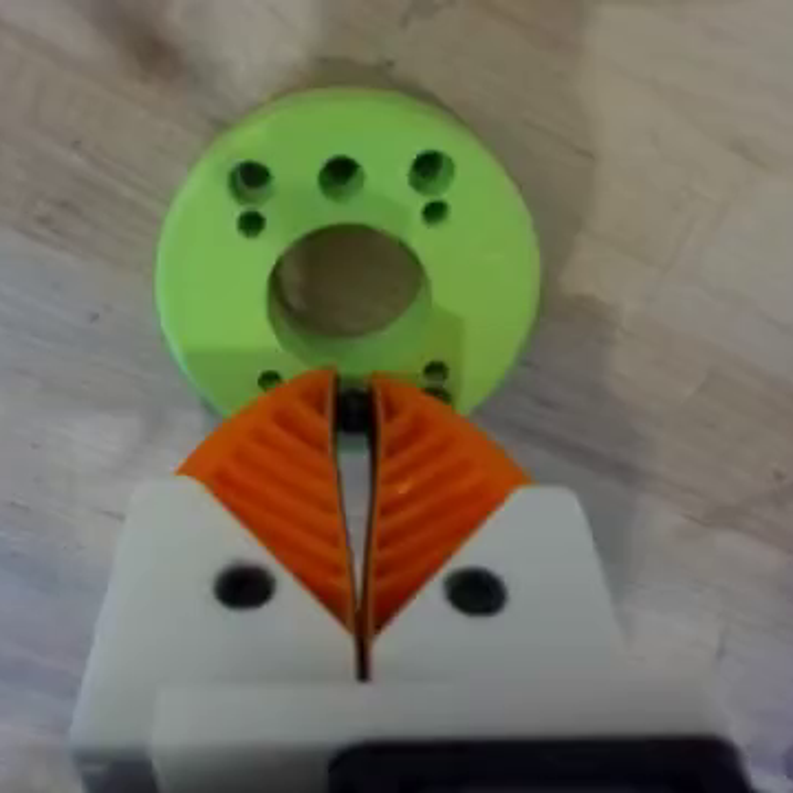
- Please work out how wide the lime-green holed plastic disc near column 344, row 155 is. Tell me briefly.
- Something like 9 cm.
